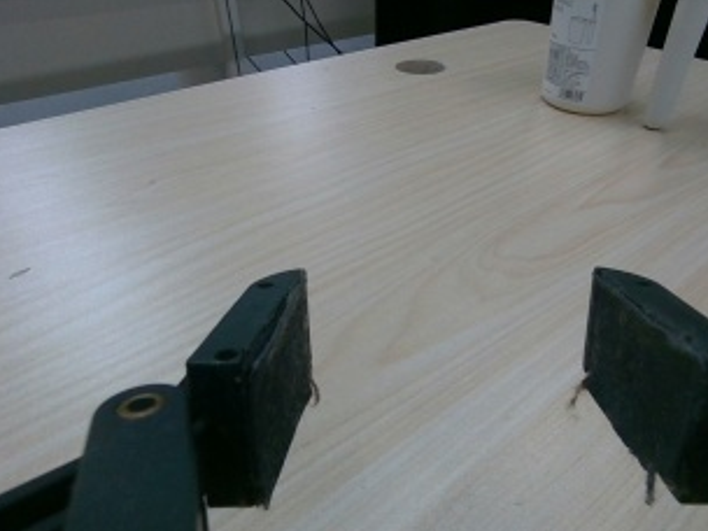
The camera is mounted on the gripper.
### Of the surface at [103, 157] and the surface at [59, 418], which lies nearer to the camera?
The surface at [59, 418].

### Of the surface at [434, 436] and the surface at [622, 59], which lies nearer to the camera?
The surface at [434, 436].

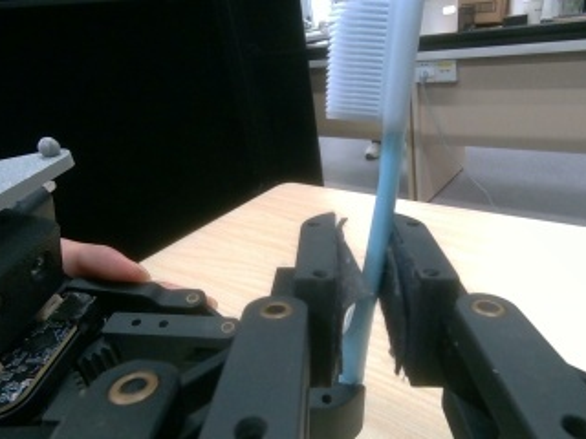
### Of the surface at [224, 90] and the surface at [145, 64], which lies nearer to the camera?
The surface at [145, 64].

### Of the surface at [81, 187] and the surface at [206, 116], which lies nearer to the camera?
The surface at [81, 187].

